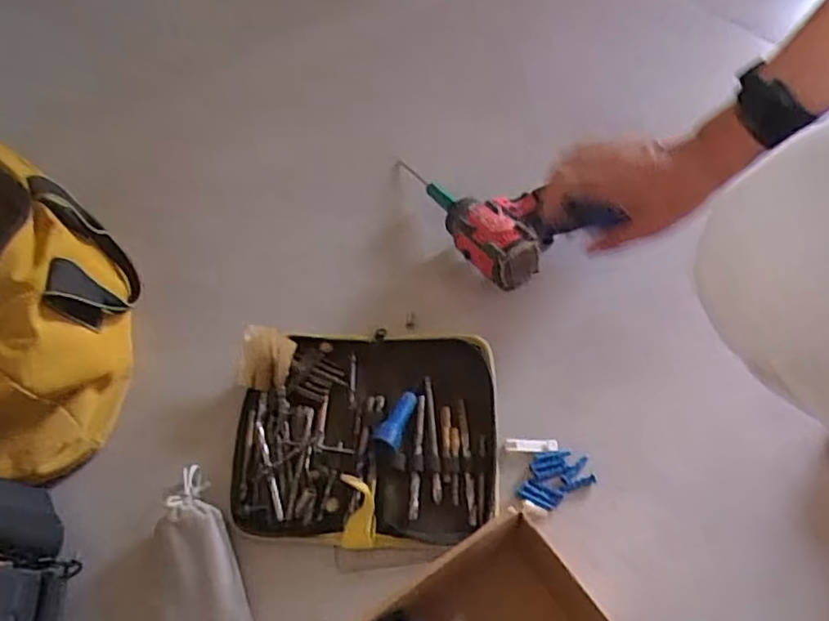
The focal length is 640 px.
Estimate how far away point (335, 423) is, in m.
0.56
